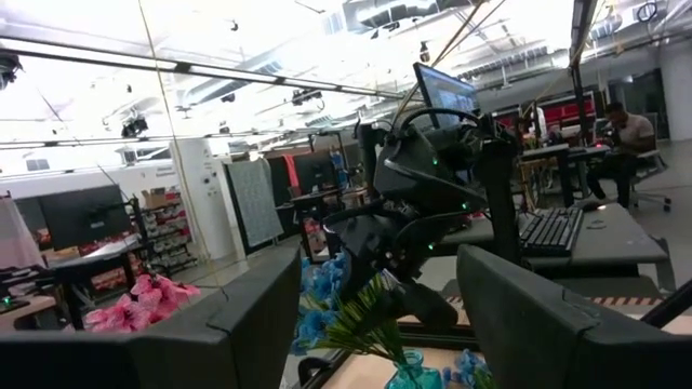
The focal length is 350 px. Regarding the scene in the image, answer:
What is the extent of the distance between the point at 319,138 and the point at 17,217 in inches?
144.13

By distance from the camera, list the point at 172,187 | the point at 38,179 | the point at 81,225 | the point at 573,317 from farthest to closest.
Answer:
the point at 172,187
the point at 38,179
the point at 81,225
the point at 573,317

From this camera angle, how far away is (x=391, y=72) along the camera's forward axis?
5.151 metres

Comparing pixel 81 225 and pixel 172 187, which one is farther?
pixel 172 187

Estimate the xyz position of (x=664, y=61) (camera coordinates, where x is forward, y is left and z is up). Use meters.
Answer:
(4.494, -4.085, 1.771)

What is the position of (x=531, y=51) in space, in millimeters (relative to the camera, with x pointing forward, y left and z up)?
(4766, -2503, 2011)

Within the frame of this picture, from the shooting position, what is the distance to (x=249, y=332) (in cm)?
6.5

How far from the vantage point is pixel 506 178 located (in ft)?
2.013

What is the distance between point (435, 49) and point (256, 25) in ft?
7.986

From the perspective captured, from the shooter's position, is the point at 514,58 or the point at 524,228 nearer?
the point at 524,228

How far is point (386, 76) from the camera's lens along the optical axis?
5195mm

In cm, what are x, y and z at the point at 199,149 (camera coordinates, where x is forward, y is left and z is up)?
(567.1, 243.1, 78.1)

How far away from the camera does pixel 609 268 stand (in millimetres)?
853

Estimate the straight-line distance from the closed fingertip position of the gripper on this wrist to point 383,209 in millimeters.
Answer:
276

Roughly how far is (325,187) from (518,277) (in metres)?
4.364

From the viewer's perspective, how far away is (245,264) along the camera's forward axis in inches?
203.63

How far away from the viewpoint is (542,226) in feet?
3.621

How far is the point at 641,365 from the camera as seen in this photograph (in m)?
0.046

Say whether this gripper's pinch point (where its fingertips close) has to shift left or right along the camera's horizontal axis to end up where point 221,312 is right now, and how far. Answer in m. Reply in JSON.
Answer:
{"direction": "left", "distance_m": 0.034}

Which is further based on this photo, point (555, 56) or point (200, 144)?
point (200, 144)

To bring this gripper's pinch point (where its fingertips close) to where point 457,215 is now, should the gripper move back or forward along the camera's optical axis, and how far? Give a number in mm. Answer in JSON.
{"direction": "forward", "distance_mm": 280}

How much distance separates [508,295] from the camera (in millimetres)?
77

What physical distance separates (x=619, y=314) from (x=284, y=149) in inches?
225.67

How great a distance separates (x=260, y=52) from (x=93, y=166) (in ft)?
9.558

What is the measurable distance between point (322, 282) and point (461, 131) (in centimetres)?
24.4

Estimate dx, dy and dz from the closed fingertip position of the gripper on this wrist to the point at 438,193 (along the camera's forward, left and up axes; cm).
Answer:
(25.0, -8.1, 2.3)

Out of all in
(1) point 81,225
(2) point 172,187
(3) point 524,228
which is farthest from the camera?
(2) point 172,187
